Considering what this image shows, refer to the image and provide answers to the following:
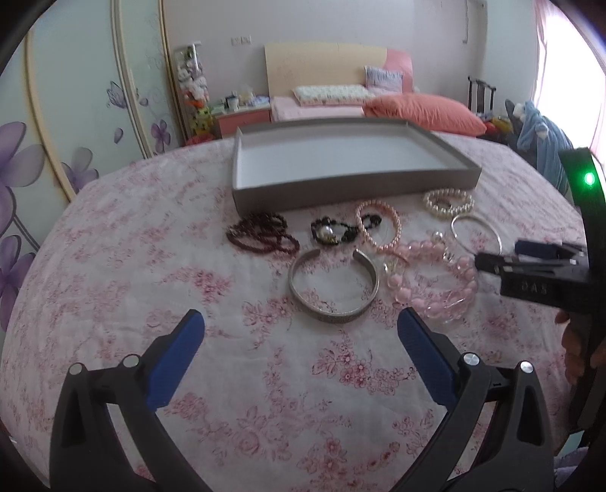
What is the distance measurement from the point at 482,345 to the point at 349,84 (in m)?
2.34

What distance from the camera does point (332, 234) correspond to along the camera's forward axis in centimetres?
19.6

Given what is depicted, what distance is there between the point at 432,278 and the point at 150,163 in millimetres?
488

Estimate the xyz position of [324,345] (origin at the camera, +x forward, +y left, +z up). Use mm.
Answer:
(139, -14, -63)

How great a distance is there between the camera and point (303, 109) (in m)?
1.49

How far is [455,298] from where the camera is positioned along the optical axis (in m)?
0.15

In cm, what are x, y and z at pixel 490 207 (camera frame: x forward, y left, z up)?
(23.4, -25.4, 5.4)

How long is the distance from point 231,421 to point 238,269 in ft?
0.38

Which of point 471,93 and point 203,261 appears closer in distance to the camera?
point 203,261

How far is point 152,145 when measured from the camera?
1271 mm

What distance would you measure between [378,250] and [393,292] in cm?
4.0

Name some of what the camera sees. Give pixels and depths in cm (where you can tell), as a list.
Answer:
- flowered wardrobe (75,132)
- pink bead necklace (435,280)
- orange pillow (424,111): 98.4 cm
- pink pearl bracelet (378,227)
- white pearl bracelet (449,202)
- dark red bead string (261,236)

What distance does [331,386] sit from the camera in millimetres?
121

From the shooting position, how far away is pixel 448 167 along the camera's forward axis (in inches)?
11.83

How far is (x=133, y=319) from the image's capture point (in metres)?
0.15

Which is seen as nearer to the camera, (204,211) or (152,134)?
(204,211)

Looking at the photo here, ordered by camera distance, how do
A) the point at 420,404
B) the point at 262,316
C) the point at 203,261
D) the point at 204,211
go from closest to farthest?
the point at 420,404, the point at 262,316, the point at 203,261, the point at 204,211

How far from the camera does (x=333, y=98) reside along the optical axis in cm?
153.0
